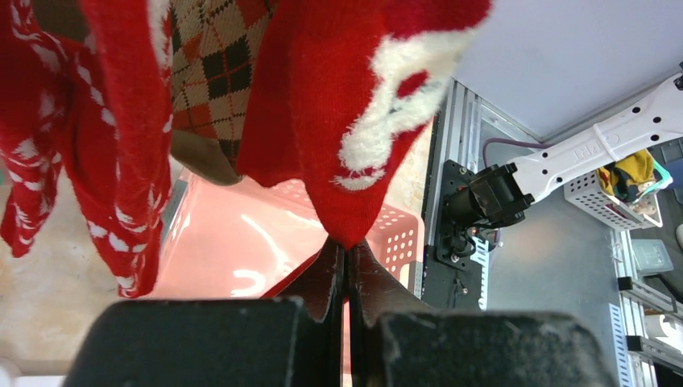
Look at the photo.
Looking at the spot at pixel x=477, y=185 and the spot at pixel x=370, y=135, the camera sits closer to the spot at pixel x=370, y=135.
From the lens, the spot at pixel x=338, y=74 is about 78 millimetres away.
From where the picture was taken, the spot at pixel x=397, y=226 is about 486 millimetres away.
